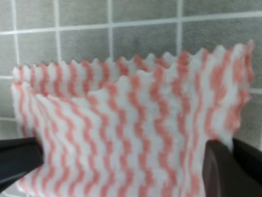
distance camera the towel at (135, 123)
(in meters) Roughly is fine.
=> Around 0.16 meters.
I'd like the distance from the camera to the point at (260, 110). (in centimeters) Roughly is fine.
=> Around 14 centimeters.
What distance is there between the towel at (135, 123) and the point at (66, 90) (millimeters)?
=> Around 60 millimeters.
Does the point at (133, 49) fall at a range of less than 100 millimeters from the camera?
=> No.
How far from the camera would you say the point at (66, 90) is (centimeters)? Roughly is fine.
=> Around 18 centimeters.
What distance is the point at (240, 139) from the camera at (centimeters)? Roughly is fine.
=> Around 15 centimeters.
